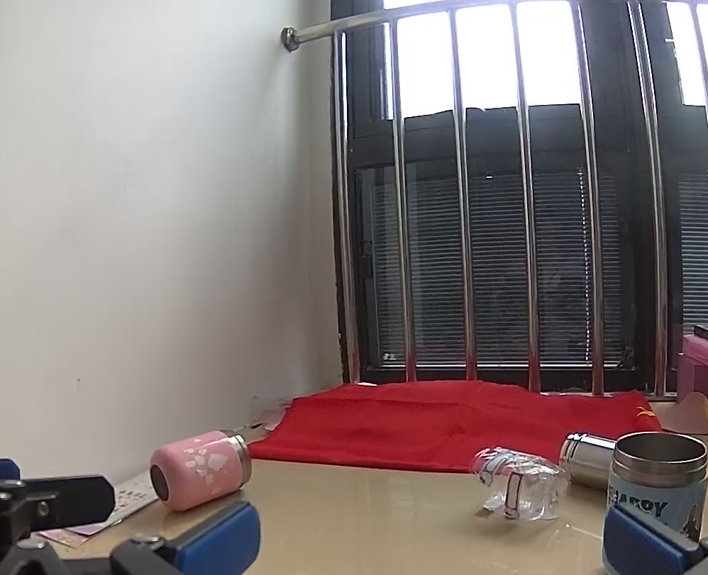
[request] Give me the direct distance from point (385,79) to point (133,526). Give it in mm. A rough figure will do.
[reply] 1068 mm
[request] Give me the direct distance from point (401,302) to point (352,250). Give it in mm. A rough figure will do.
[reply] 157 mm
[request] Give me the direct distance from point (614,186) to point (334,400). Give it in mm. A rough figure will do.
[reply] 694 mm
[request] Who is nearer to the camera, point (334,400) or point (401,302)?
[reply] point (334,400)
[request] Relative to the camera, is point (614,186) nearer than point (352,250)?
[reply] yes
